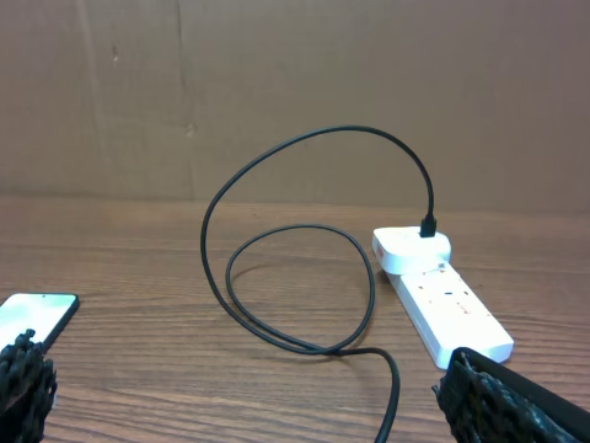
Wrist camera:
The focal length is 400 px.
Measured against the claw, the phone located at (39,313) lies left.
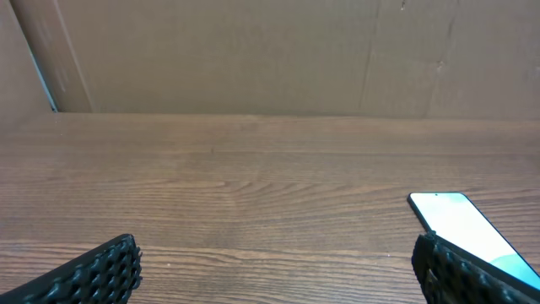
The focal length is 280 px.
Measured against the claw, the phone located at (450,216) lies right.
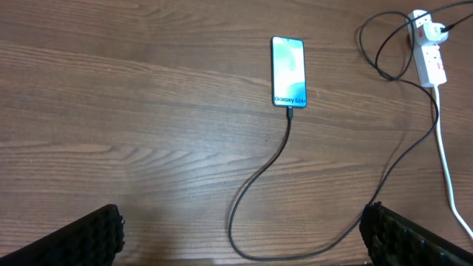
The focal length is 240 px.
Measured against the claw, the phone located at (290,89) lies right.
